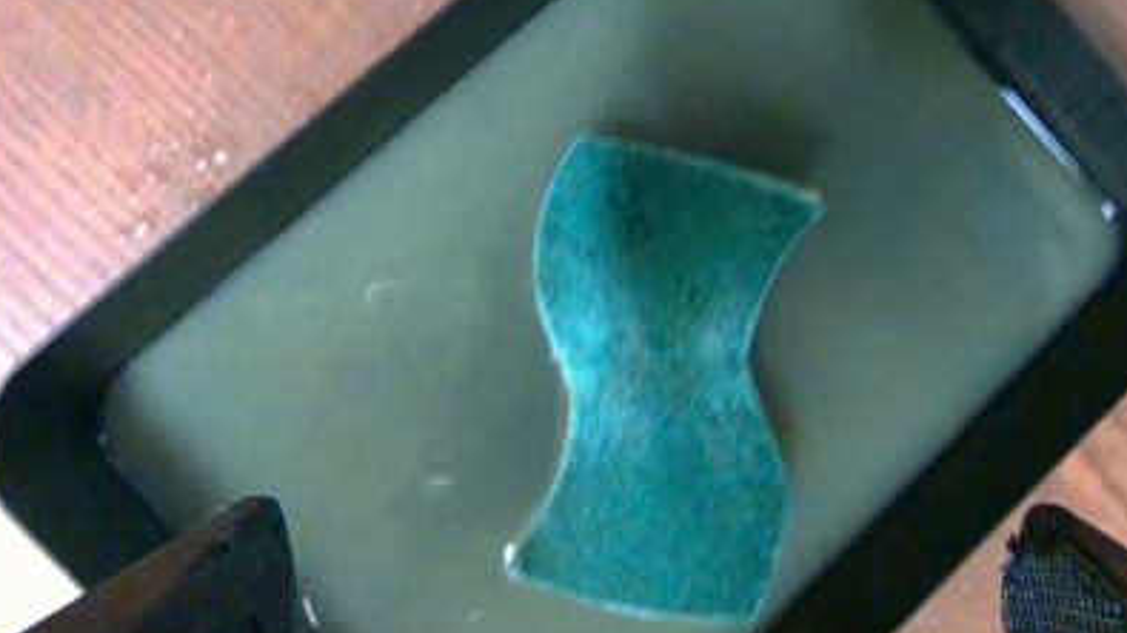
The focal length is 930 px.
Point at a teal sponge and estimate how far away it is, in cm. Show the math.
Location: (660, 380)
Endpoints: (631, 613), (687, 155)
Apparent span = √((687 − 631)² + (613 − 155)²) = 461 px
Real span ≈ 11.4 cm
Distance from the camera = focal length × real span / apparent span = 930 × 11.4 / 461 = 23.0 cm
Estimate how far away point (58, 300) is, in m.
0.243
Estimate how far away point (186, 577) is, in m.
0.075
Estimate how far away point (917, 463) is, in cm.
26.7
